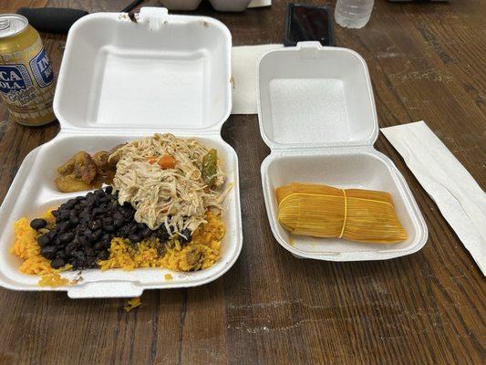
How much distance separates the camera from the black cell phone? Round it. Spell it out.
sixty-three centimetres
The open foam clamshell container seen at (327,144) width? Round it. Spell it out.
fourteen centimetres
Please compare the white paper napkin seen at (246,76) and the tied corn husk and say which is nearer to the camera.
the tied corn husk
